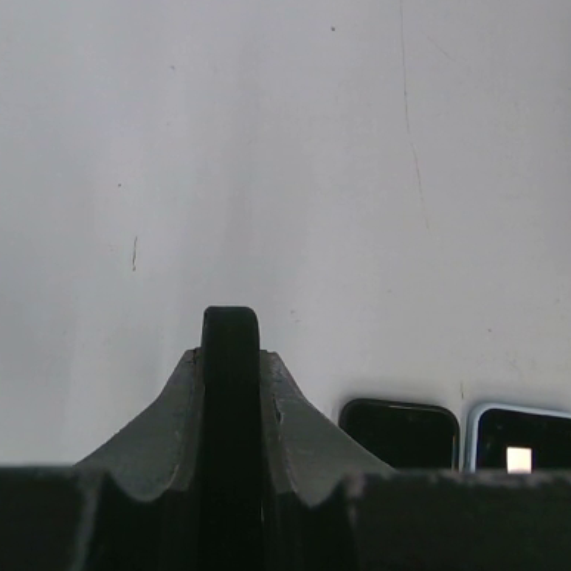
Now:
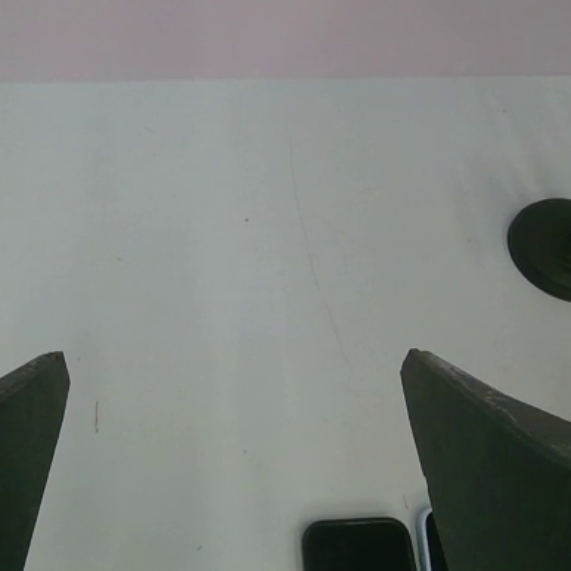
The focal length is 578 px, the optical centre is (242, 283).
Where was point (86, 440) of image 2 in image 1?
[122, 278]
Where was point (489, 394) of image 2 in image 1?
on the gripper
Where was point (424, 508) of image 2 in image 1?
[481, 402]
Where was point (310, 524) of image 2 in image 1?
[352, 400]
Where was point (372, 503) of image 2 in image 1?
[425, 388]
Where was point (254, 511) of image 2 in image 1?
[294, 377]
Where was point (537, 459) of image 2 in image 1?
on the gripper
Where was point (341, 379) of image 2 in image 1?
[416, 245]
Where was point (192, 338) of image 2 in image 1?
[249, 175]
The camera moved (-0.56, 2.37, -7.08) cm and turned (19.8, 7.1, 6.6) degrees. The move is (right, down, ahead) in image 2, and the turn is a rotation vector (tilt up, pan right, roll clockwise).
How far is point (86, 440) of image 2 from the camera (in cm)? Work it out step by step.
Match in image 1: (122, 278)
Lens distortion: small
Without the rotation = (122, 278) rotated by (-19.8, -7.1, -6.6) degrees = (46, 509)
Disparity in y = 509 - 440 = 69 px
Pixels from centre = 509 - 283 = 226 px
Depth = (focal length × move down - pixels from centre × move ahead) / disparity = (578 × 2.37 - 226 × (-7.08)) / 69 = (1369.86 - (-1600.08)) / 69 = 2969.94 / 69 = 43.0 cm
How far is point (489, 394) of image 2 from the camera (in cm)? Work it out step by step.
Match in image 1: it moves with the camera, so can't triangulate
Depth by eye ≈ 10.9 cm
